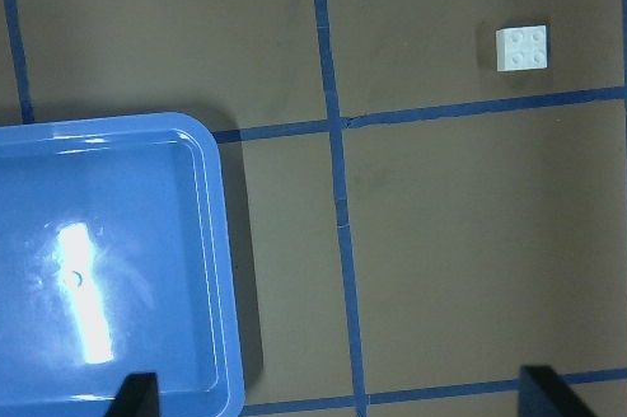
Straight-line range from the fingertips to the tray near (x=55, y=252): 0.393 m.
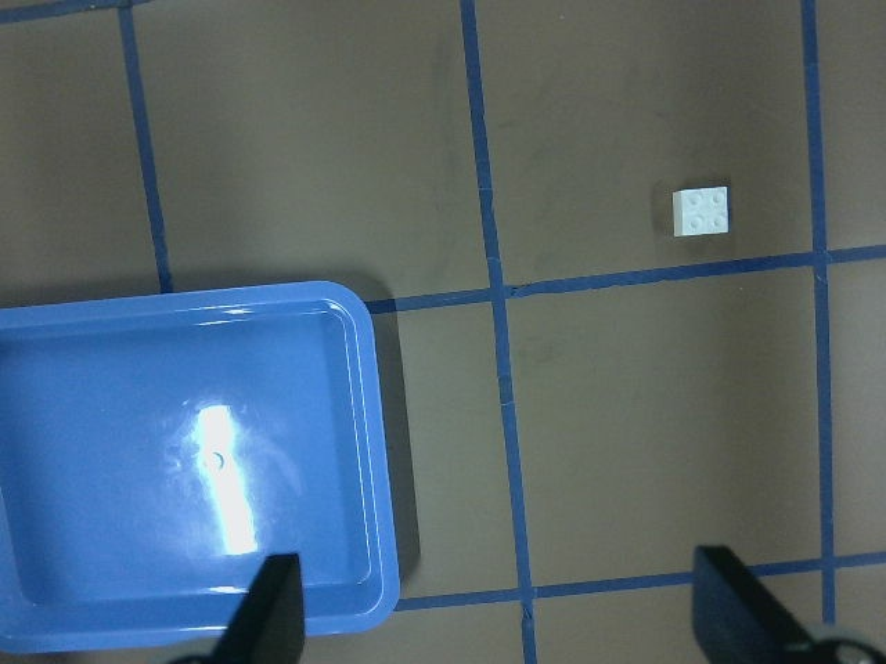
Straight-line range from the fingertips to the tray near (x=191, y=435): 0.396 m.
